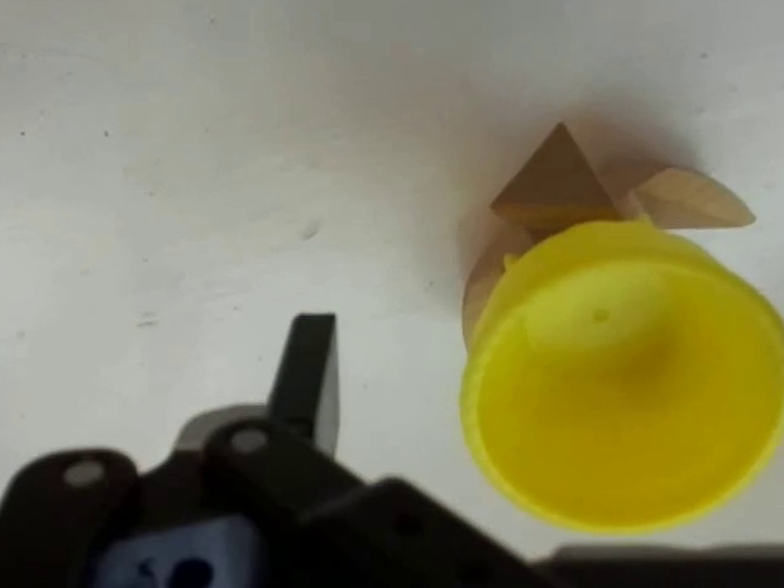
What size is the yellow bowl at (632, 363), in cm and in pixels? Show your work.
True size ≈ 5.8 cm
Edge pixels: (483, 313), (768, 456)
Apparent size = √((768 - 483)² + (456 - 313)²) = 319 px
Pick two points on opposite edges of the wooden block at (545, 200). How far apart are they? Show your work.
True size ≈ 2.1 cm
Edge pixels: (512, 223), (593, 168)
Apparent size = √((593 - 512)² + (223 - 168)²) = 98 px
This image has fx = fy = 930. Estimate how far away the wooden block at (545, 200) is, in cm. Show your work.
Depth = focal length × true size / apparent size = 930 × 2.1 / 98 = 19.9 cm
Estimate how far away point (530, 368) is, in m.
0.185
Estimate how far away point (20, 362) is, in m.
0.252
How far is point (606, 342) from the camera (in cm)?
19.2
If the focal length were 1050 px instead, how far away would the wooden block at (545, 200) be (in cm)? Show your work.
Depth = focal length × true size / apparent size = 1050 × 2.1 / 98 = 22.5 cm
